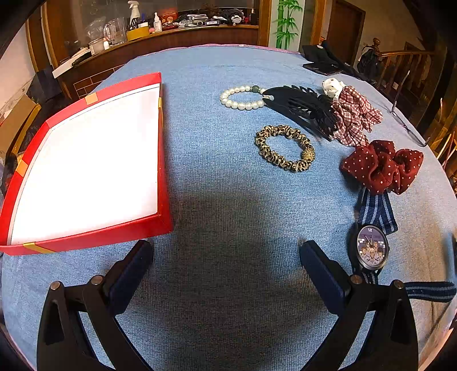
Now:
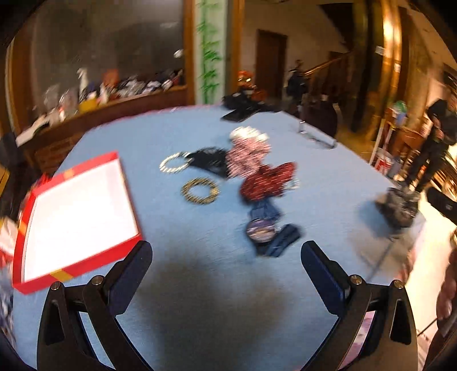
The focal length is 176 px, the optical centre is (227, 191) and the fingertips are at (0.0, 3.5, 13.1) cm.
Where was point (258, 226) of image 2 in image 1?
[369, 238]
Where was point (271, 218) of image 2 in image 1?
[384, 227]
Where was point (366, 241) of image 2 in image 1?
out of view
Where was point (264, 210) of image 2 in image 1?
[377, 211]
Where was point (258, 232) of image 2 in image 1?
[368, 249]
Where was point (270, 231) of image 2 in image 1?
[380, 250]
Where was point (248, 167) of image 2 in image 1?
[353, 132]
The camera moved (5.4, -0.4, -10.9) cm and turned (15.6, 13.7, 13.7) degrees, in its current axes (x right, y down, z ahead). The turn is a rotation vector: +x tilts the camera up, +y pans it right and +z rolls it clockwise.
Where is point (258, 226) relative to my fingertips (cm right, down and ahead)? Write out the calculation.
Match in image 1: (369, 238)
Lens distortion: too large to triangulate
Estimated depth ≈ 22.3 cm
Right of the camera ≈ 4.1 cm
Down from the camera ≈ 4.6 cm
Offset = (right, down, depth) - fingertips = (4.1, 4.6, 22.3) - (0.0, 3.5, 13.1) = (4.1, 1.1, 9.2) cm
Would the fingertips close on that exact spot? no
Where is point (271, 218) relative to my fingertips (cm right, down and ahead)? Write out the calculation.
Match in image 1: (384, 227)
Lens distortion: too large to triangulate
Estimated depth ≈ 23.0 cm
Right of the camera ≈ 5.9 cm
Down from the camera ≈ 3.7 cm
Offset = (right, down, depth) - fingertips = (5.9, 3.7, 23.0) - (0.0, 3.5, 13.1) = (5.9, 0.2, 9.9) cm
Would the fingertips close on that exact spot? no
